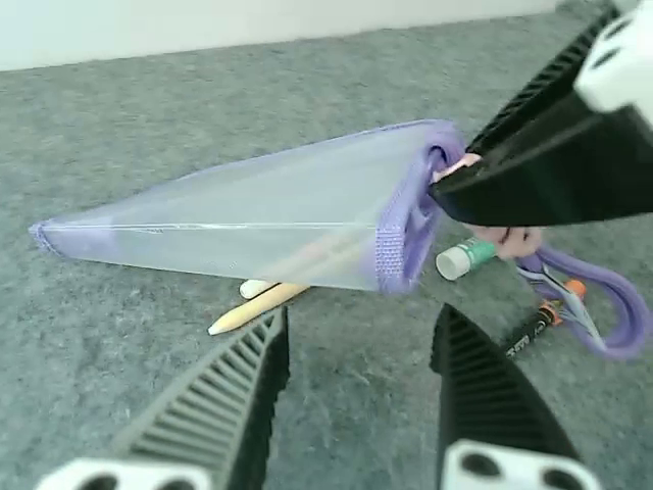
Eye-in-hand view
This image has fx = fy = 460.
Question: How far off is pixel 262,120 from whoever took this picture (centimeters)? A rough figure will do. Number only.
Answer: 41

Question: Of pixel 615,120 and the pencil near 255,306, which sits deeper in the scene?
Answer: pencil near 255,306

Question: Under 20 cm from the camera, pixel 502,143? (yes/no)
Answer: yes

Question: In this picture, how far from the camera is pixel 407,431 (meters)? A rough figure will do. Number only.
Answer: 0.25

